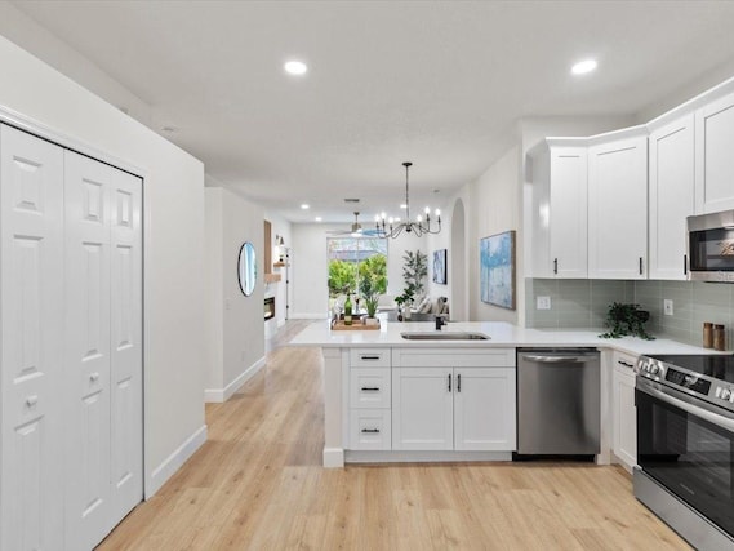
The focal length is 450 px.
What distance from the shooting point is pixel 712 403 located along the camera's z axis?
215 cm

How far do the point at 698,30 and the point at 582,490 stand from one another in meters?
2.84

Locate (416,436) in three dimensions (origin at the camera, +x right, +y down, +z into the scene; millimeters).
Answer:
(359, 1178, 3267)

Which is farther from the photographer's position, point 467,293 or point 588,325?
point 467,293

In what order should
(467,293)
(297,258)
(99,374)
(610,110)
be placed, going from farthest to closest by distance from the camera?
(297,258) → (467,293) → (610,110) → (99,374)

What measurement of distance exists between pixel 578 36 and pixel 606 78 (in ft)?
2.32

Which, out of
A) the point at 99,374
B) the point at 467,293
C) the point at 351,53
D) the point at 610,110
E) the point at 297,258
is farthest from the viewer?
the point at 297,258

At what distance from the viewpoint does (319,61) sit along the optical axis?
287 centimetres

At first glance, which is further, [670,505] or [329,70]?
[329,70]

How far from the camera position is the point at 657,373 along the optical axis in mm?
2532

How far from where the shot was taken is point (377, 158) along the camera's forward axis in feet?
17.5

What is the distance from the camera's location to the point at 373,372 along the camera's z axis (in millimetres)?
3271

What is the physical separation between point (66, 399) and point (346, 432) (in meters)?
1.81

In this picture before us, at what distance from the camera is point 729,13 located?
7.72 ft

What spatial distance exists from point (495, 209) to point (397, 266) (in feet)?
23.3

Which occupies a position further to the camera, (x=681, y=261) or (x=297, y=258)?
(x=297, y=258)

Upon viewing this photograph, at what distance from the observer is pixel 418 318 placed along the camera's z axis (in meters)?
6.87

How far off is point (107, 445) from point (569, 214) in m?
3.48

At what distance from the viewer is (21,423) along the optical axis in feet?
5.93

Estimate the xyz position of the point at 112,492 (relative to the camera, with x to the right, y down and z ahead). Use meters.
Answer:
(-1.40, 1.19, 2.46)

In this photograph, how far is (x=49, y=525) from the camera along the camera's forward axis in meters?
1.97

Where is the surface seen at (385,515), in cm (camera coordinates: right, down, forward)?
(11, 140, 261)

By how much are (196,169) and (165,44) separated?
3.57 ft
